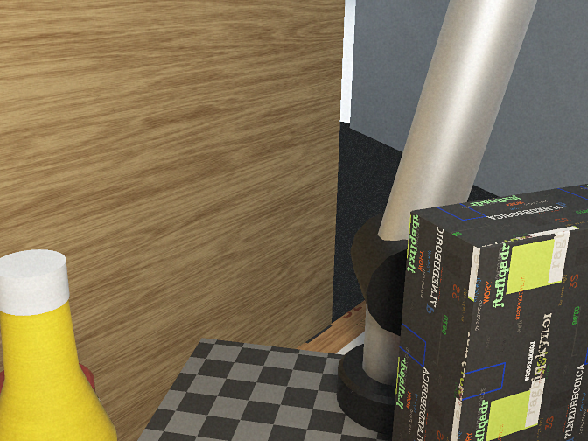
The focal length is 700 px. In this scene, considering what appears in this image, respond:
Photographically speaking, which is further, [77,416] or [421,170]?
[421,170]

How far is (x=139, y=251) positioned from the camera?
0.869m

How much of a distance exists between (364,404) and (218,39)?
0.536m

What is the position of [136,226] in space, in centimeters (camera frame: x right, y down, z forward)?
(-19.4, 0.7, 85.5)

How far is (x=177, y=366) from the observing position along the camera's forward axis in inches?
38.54

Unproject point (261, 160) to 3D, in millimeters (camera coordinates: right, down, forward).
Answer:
(-49, -89, 1034)

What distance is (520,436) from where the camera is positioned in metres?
0.398

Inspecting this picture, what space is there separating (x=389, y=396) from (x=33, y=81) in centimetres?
45.9

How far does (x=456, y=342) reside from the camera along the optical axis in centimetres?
36.5

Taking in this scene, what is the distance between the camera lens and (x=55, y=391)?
30.2cm

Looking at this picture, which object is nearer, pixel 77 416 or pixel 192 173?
pixel 77 416

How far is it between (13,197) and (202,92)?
29.2 centimetres

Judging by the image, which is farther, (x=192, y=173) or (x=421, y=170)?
(x=192, y=173)

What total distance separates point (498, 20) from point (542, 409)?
9.78 inches

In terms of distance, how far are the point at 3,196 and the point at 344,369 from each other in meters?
0.382

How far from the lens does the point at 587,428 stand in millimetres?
424

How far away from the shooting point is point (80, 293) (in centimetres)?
80.6

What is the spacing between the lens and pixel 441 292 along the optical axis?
37.1cm

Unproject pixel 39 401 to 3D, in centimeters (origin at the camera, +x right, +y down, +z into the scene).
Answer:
(-10.9, 7.8, 29.9)

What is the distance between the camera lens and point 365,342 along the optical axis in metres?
0.574

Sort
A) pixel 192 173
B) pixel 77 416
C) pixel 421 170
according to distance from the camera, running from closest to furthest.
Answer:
pixel 77 416, pixel 421 170, pixel 192 173

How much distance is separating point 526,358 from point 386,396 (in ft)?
0.617

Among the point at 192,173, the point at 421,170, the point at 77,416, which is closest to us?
the point at 77,416
